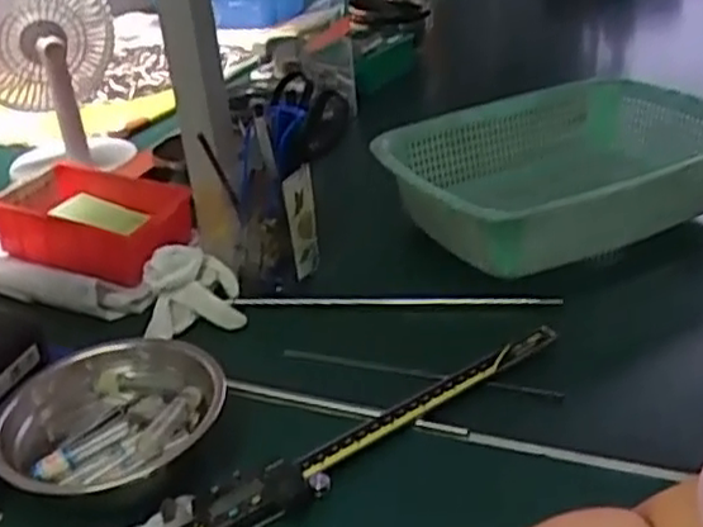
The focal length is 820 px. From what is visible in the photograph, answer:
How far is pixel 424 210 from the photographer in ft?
2.020

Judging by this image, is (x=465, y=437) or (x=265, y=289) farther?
(x=265, y=289)

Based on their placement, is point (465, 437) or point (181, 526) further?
point (465, 437)

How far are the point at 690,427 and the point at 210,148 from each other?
1.185 feet

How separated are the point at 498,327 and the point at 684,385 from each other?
0.144 m

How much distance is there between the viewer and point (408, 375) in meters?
0.540

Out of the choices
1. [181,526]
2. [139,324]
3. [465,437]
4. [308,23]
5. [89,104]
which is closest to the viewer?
[181,526]

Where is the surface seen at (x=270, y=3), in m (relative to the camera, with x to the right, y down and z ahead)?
(-0.119, -0.383, 1.212)

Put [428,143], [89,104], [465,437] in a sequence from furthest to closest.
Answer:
[89,104] > [428,143] > [465,437]

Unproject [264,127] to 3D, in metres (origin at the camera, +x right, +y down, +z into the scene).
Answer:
(-0.061, -0.095, 0.575)

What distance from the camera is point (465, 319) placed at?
2.031 ft

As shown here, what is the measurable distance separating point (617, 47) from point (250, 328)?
1.226m

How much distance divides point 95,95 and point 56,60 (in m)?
0.250

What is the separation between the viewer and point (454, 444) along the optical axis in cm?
48.2

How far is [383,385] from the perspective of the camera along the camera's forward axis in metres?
0.530

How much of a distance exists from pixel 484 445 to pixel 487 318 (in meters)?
0.151

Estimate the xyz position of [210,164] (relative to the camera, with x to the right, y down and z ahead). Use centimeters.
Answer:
(-9.9, -7.0, 58.0)

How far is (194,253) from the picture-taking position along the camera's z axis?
0.640m

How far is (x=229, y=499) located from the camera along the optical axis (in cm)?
44.6

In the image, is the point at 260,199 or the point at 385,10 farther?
the point at 385,10

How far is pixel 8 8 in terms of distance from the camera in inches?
29.99

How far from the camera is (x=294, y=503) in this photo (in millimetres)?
446

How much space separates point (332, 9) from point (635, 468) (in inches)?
36.95
